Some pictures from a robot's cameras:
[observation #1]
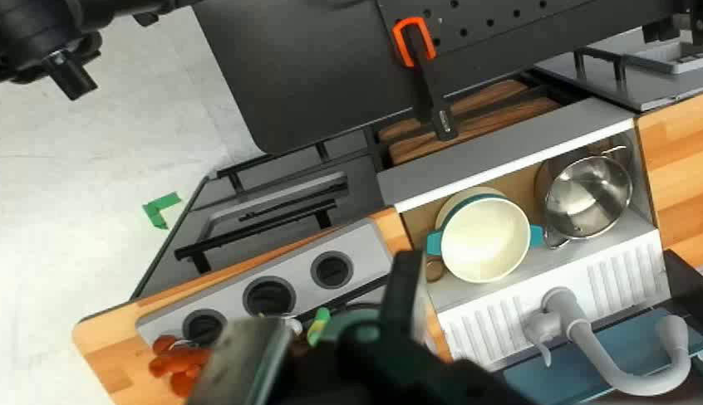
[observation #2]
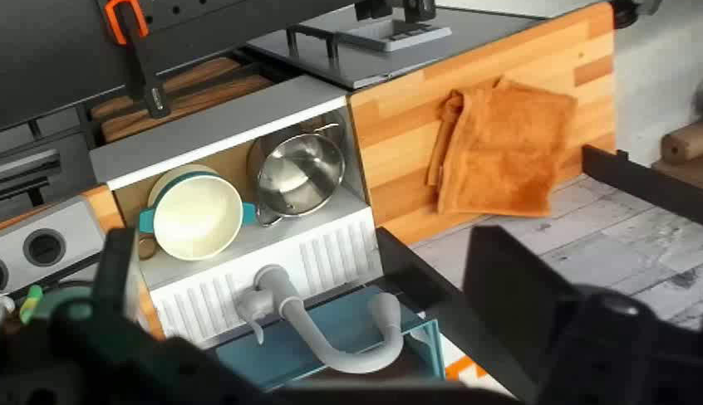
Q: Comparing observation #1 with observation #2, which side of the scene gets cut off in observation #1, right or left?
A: Right
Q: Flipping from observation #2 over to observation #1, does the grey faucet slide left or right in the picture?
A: Right
